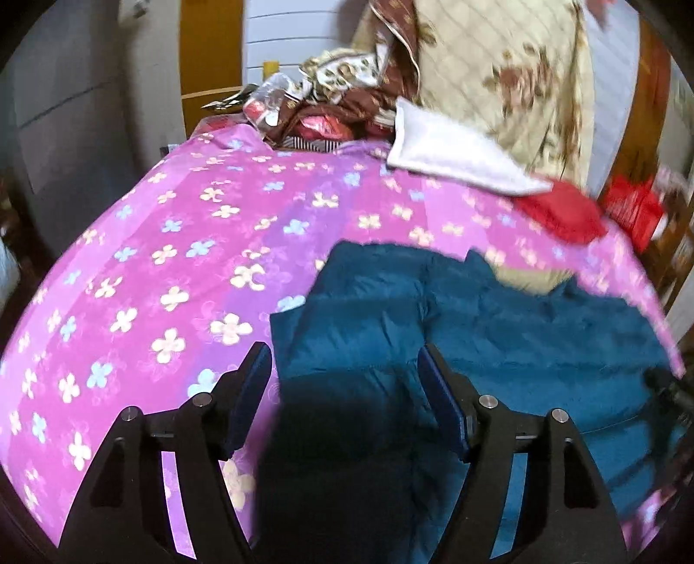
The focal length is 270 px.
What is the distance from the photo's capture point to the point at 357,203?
0.438 meters

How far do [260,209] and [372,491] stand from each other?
0.401 m

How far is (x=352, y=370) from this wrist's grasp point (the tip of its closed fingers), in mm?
27

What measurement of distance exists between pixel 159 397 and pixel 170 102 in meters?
1.371

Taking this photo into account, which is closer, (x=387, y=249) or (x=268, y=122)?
(x=387, y=249)

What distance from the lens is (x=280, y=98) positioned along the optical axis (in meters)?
0.652

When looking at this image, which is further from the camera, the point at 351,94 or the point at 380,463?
the point at 351,94

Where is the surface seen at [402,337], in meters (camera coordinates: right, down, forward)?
(0.039, 0.035, 0.171)

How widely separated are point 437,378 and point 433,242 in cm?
32.4

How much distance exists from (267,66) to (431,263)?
1.013m

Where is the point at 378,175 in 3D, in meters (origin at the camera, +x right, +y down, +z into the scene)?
(0.073, -0.222, 0.517)

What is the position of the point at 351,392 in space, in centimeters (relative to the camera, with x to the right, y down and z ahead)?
(0.5, 6.1, 14.1)

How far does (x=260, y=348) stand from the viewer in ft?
0.345

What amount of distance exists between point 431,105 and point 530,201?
1.640 feet

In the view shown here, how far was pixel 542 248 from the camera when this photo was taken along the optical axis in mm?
420

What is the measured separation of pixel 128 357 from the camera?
209mm

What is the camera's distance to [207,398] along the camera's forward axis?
0.233 ft

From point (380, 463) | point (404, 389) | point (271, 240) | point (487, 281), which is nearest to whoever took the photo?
point (380, 463)

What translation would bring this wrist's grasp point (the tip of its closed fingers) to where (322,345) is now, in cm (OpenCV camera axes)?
(-1.3, 0.3, 3.0)

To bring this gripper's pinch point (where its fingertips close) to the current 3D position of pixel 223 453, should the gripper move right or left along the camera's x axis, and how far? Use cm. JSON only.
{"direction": "left", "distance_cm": 3.4}

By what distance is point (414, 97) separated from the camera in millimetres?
703

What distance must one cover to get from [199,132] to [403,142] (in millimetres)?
585

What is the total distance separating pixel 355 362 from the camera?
155mm

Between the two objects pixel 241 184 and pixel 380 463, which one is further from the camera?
pixel 241 184

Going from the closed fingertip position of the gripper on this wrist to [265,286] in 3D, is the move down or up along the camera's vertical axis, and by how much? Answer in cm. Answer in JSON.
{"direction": "up", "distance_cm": 3.2}

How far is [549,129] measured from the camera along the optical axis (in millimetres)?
647

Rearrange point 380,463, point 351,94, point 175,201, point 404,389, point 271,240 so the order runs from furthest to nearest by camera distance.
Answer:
point 351,94
point 175,201
point 271,240
point 404,389
point 380,463
